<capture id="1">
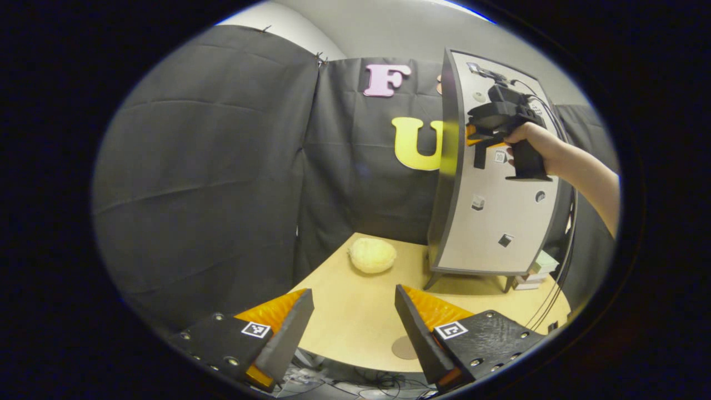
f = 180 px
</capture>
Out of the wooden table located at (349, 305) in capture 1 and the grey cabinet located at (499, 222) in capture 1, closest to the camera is the grey cabinet.
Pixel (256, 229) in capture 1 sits 818 mm from the camera.
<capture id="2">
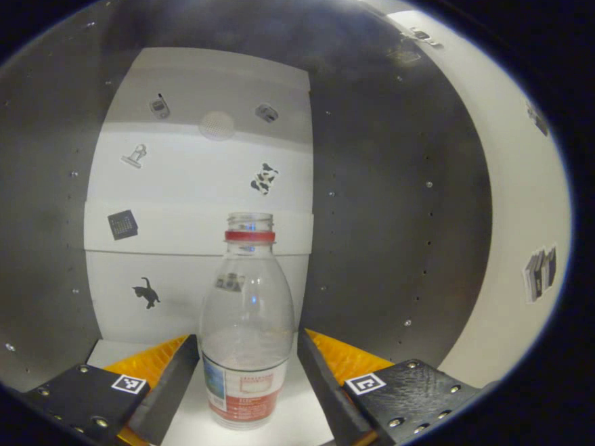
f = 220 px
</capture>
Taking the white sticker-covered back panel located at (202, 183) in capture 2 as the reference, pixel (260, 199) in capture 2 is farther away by 48 mm.
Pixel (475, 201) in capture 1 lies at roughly 406 mm from the camera.
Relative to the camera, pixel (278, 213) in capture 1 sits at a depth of 928 mm.
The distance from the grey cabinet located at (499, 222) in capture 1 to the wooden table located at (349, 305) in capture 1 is 542 mm.
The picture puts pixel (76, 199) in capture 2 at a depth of 164 mm.
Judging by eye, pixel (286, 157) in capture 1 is 915 mm from the camera.
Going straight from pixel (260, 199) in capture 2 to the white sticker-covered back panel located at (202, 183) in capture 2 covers 96 mm.
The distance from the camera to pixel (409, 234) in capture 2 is 224 mm.
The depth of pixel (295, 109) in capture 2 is 387 mm.
